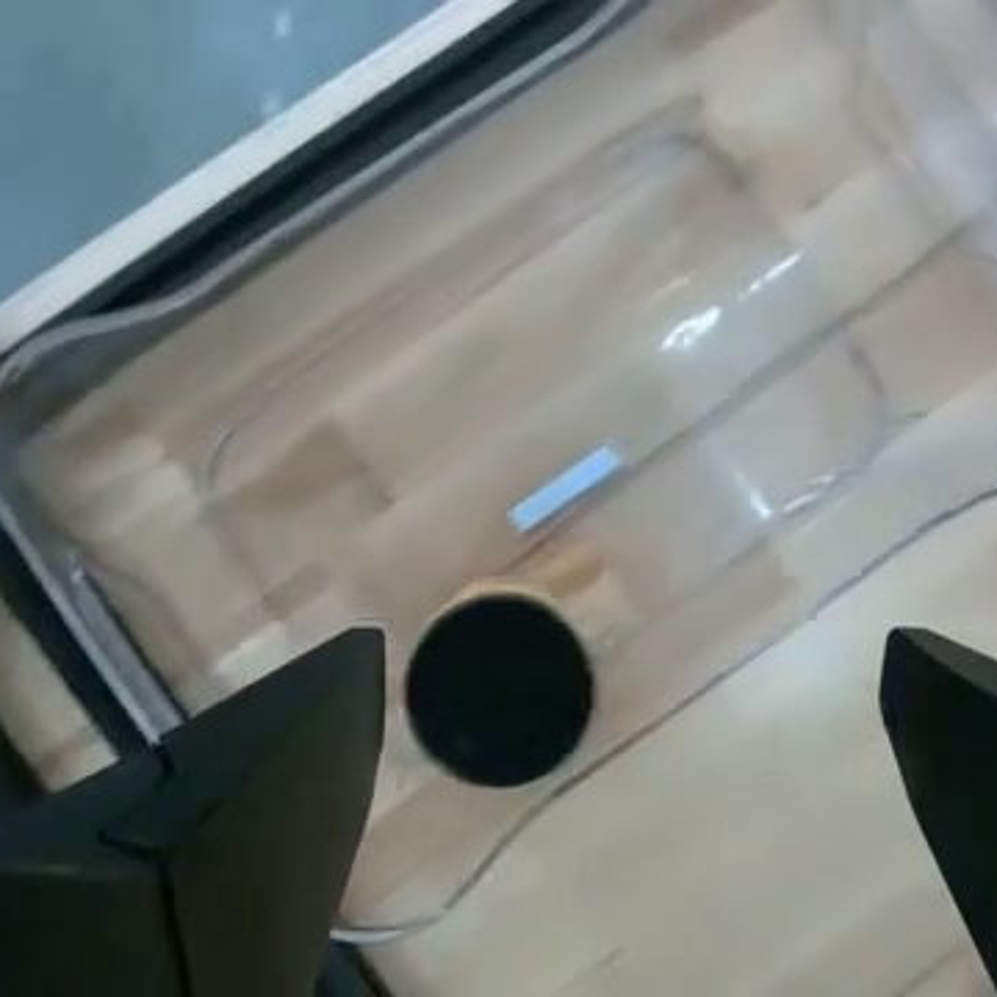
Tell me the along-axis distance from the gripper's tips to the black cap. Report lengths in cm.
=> ~8.7 cm
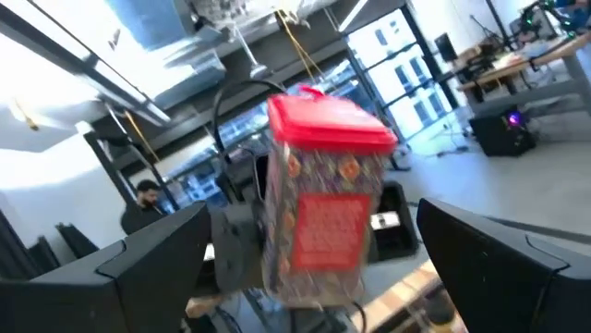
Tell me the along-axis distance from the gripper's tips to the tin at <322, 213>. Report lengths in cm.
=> ~0.9 cm
